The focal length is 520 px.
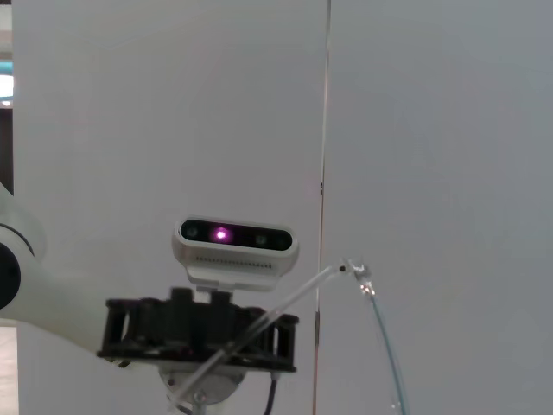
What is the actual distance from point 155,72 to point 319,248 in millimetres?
305

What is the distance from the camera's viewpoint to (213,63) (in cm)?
66.0

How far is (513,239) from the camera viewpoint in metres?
0.674

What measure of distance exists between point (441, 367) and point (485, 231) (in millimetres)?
187

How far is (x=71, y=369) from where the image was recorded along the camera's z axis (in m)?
0.696

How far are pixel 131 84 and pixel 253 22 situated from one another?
171mm

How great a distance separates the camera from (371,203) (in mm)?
672

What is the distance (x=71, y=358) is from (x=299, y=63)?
48.5 centimetres

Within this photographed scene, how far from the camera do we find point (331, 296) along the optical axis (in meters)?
0.684

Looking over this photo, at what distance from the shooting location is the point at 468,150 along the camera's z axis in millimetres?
667

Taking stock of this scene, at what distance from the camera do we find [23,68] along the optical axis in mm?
661

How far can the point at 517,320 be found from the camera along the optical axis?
68.2 cm

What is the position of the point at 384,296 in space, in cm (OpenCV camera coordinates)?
(13.4, 11.5, 68.4)

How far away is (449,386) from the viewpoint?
69.5 cm

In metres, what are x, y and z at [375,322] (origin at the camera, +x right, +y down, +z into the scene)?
(0.122, 0.149, 0.689)

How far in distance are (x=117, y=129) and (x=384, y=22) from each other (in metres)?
0.359

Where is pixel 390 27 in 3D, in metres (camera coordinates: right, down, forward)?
(0.134, -0.226, 0.656)

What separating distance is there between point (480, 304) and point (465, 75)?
0.293 m
